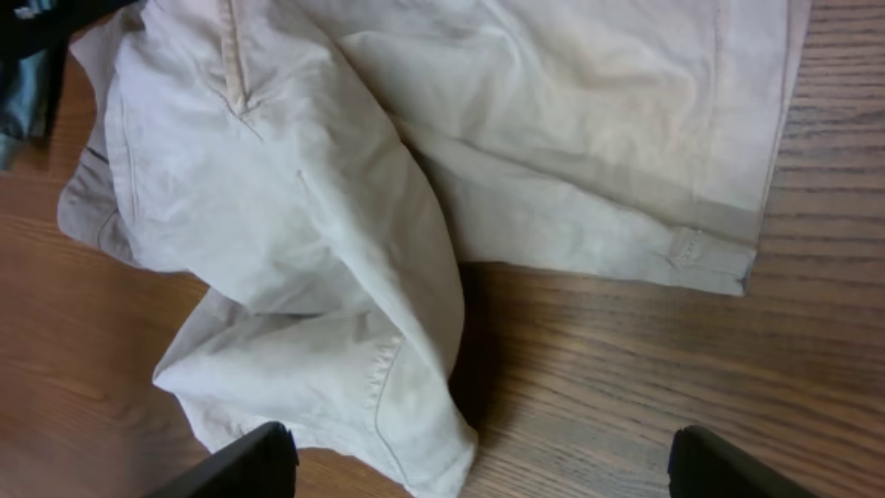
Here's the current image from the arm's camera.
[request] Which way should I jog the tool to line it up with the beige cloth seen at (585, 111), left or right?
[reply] Right.
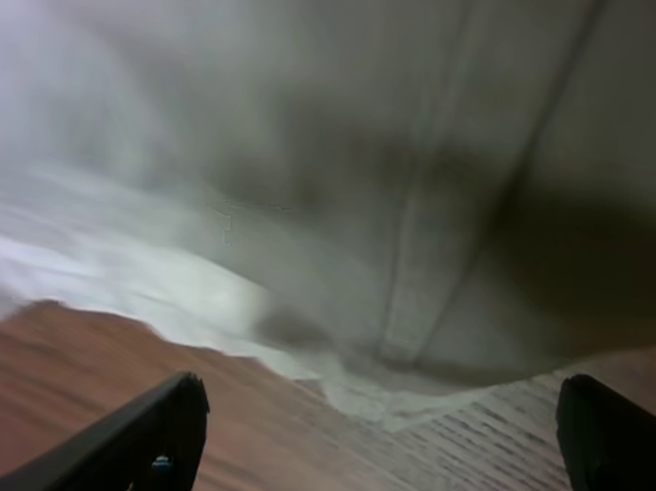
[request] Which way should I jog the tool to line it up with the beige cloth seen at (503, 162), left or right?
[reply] Right.
